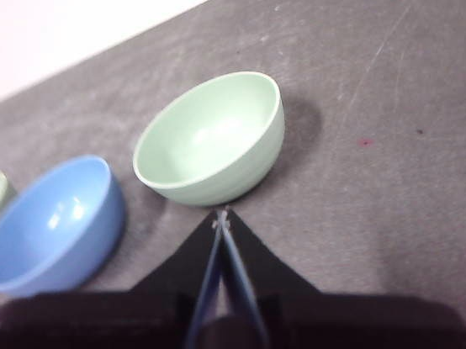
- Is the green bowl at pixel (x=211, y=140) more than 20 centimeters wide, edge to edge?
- Nope.
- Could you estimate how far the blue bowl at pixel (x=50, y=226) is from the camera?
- It's roughly 38.8 centimeters from the lens.
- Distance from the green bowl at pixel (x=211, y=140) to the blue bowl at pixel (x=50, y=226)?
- It comes to 18.6 centimeters.
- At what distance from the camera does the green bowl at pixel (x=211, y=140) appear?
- I'd say 37.8 centimeters.
